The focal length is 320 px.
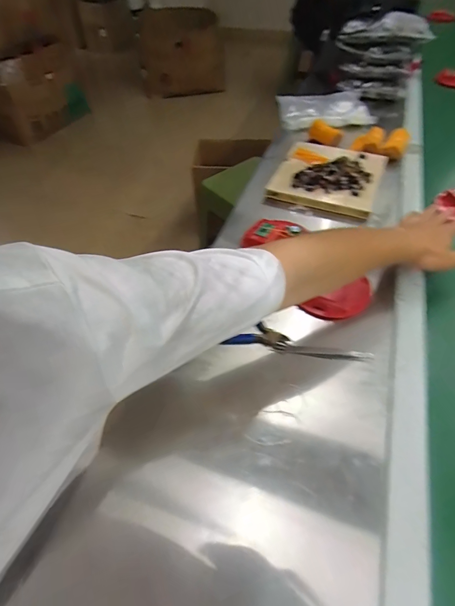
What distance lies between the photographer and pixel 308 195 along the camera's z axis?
61.6 centimetres

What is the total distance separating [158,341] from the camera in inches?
8.66

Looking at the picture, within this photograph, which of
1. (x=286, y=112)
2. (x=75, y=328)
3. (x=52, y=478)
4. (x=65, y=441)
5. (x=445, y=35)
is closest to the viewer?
(x=75, y=328)

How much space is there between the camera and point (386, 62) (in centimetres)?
81.6

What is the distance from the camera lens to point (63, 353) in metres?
0.171

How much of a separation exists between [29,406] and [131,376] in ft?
0.240

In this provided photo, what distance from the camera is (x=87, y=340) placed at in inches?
7.14

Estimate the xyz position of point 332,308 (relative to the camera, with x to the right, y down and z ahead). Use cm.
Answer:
(15.0, 0.7, 46.2)

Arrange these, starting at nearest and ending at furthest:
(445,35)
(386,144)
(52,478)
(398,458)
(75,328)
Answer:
(75,328) → (52,478) → (398,458) → (386,144) → (445,35)

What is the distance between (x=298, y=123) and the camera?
2.663ft

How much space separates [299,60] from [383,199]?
219.4cm

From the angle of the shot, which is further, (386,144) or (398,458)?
(386,144)

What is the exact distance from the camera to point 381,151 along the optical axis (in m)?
0.687

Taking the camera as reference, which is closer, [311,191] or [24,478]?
[24,478]

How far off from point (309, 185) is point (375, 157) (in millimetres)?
183

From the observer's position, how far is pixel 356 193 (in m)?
0.617

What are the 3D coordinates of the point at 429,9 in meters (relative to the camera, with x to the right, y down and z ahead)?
(0.808, -1.178, 1.295)

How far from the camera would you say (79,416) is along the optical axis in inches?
8.47

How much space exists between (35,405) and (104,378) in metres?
0.046

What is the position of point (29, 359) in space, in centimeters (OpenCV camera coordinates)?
(-9.6, 2.8, 15.7)

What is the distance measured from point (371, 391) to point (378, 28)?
2.861 ft

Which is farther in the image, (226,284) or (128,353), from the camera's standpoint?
(226,284)

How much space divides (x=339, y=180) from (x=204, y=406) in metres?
0.478
